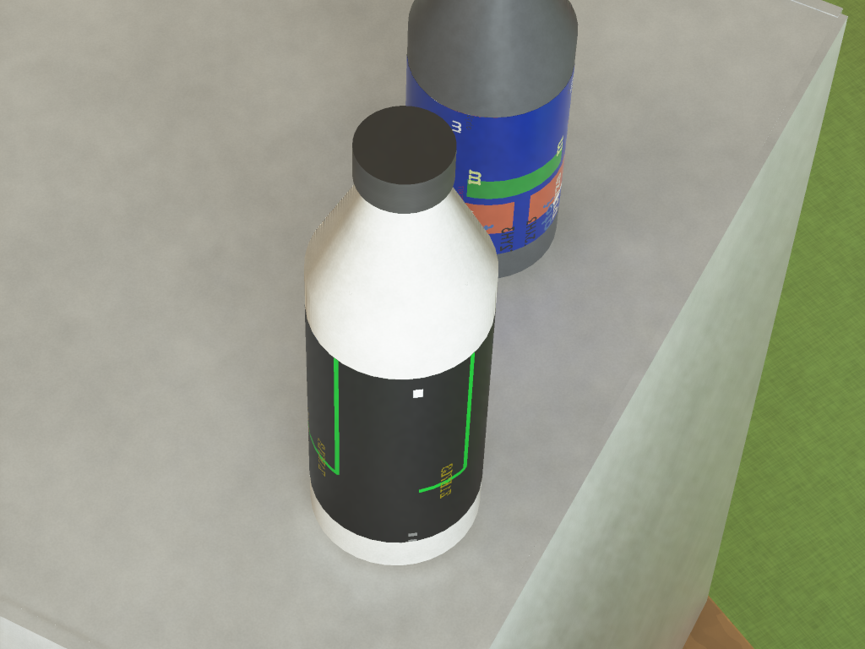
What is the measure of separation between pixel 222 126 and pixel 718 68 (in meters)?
0.20

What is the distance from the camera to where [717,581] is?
2.39 m

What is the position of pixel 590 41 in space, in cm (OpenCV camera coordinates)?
(6.4, -11.5, 94.8)

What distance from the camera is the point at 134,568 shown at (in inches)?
31.28

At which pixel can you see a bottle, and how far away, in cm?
(399, 346), 69.6 cm

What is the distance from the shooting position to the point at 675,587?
3.883 feet

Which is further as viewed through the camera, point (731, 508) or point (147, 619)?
point (731, 508)

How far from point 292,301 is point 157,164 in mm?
85

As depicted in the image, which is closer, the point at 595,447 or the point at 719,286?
the point at 595,447

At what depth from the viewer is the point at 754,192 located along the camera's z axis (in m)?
0.92

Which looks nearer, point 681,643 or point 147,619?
point 147,619

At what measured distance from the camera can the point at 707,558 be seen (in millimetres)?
1263

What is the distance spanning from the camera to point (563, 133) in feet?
2.74

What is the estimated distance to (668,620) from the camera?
1212 mm

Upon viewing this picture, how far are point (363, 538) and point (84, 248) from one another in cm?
17.2

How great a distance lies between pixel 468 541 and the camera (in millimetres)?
805

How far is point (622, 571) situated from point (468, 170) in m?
0.24

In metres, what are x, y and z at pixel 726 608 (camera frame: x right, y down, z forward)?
(0.300, 0.290, 2.373)
